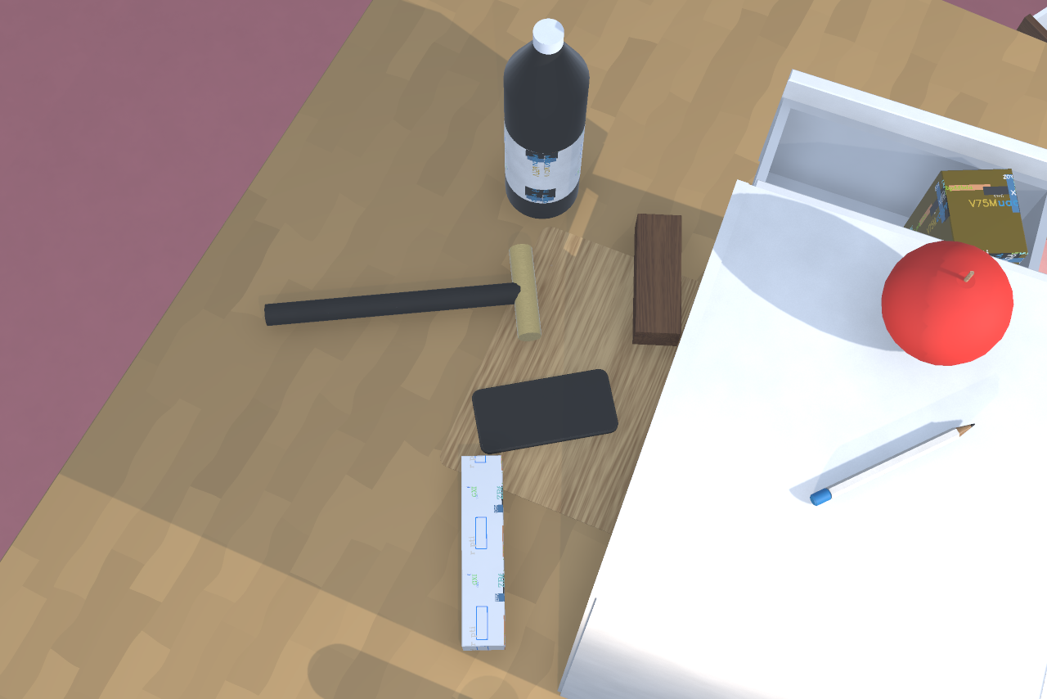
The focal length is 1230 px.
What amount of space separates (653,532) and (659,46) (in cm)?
96.1

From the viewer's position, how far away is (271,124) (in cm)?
240.6

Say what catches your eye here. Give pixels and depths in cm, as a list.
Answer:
- bottle (544, 123): 125.4 cm
- pencil (888, 465): 72.8 cm

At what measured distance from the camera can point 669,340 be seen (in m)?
1.384

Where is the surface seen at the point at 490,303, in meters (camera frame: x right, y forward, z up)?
(-0.038, 1.397, 0.053)

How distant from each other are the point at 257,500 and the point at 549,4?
28.37 inches

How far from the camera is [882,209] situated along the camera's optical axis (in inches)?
44.13

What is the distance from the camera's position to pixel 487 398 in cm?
136.7

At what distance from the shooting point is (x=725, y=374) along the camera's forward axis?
755 mm

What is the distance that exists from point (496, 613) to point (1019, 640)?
646 mm

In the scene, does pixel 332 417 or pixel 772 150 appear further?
pixel 332 417

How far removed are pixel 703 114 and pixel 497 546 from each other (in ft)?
1.956

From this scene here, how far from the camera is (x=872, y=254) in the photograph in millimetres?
784

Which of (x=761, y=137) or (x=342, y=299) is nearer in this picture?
(x=342, y=299)

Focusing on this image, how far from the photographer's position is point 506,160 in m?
1.384

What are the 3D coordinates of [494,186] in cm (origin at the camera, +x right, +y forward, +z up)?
(-3.5, 147.1, 19.5)

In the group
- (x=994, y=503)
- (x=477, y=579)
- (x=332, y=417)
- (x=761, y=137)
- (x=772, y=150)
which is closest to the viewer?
(x=994, y=503)

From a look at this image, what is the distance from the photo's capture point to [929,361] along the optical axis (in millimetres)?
729
